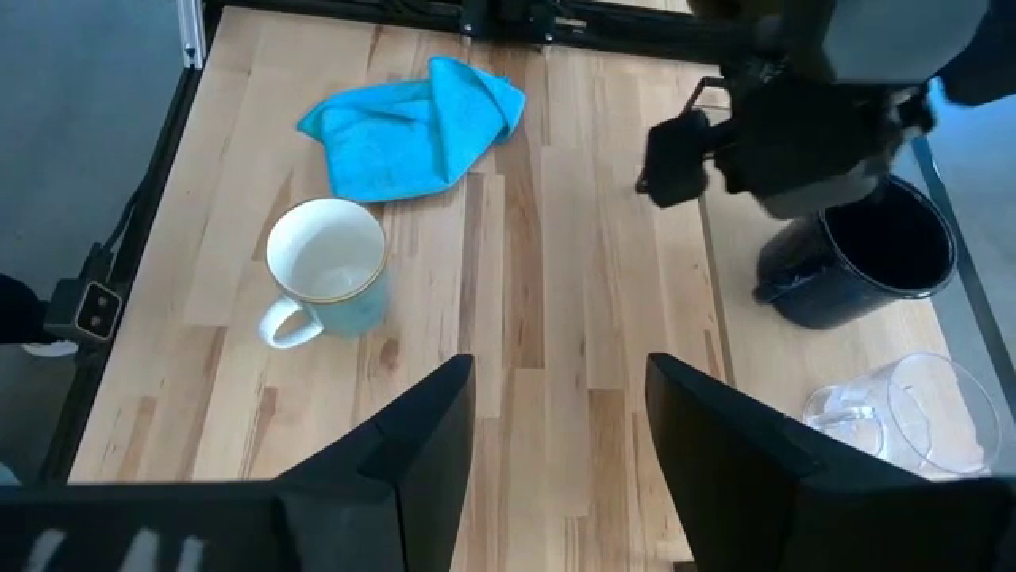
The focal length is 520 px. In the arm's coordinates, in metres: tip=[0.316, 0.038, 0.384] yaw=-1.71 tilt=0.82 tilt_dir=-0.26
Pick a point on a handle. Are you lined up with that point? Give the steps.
Handle: at (283, 309)
Where the gripper would land if lowered straight down: (474, 495)
Gap right in the image ≈ -0.163 m
Gap up in the image ≈ 0.130 m
Image right, in the arm's axes = (cos(yaw), sin(yaw)) = (cos(-1.71), sin(-1.71)) = (-0.139, -0.990)
Image up, in the arm's axes = (-sin(yaw), cos(yaw)) = (0.990, -0.139)
Move = gap right * image right + gap up * image up = -0.163 * (-0.139, -0.990) + 0.130 * (0.990, -0.139) = (0.151, 0.143) m
New position = tip + move = (0.316, 0.038) + (0.151, 0.143) = (0.467, 0.181) m
Length of the move = sqrt(0.151^2 + 0.143^2) = 0.208 m
Lined up (within 0.02 m)? 0.208 >= 0.02, so no
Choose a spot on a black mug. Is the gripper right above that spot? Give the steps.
Black mug: at (816, 267)
Where the gripper would land if lowered straight down: (474, 495)
Gap right in the image ≈ 0.229 m
Gap up in the image ≈ 0.140 m
Image right, in the arm's axes = (cos(yaw), sin(yaw)) = (cos(-1.71), sin(-1.71)) = (-0.139, -0.990)
Image up, in the arm's axes = (-sin(yaw), cos(yaw)) = (0.990, -0.139)
Move = gap right * image right + gap up * image up = 0.229 * (-0.139, -0.990) + 0.140 * (0.990, -0.139) = (0.107, -0.246) m
New position = tip + move = (0.316, 0.038) + (0.107, -0.246) = (0.423, -0.208) m
Length of the move = sqrt(0.107^2 + (-0.246)^2) = 0.268 m
Lined up (within 0.02 m)? 0.268 >= 0.02, so no
